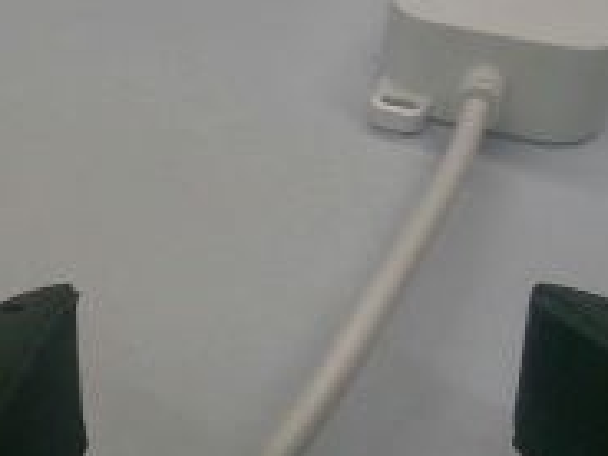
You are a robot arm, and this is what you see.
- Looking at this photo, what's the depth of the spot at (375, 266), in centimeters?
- ~17.6 centimeters
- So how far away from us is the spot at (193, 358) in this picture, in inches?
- ~6.0 inches
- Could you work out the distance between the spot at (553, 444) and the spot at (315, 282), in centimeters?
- ~8.5 centimeters
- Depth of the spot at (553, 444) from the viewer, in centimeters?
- ~9.4 centimeters
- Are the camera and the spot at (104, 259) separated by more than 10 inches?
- Nope
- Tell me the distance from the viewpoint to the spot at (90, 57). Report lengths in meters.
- ~0.244 meters
